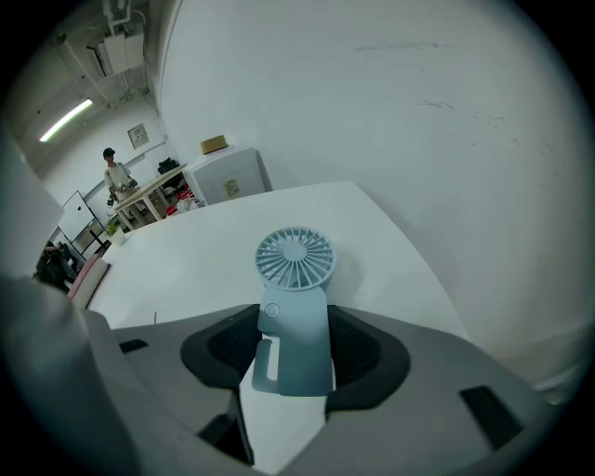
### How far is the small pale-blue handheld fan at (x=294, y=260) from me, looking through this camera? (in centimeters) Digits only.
11.3

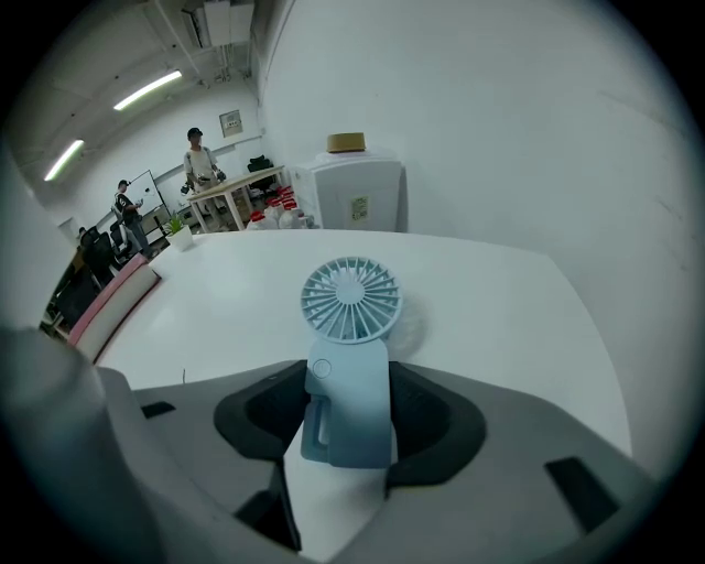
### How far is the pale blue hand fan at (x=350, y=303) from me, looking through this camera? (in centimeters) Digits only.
11.1

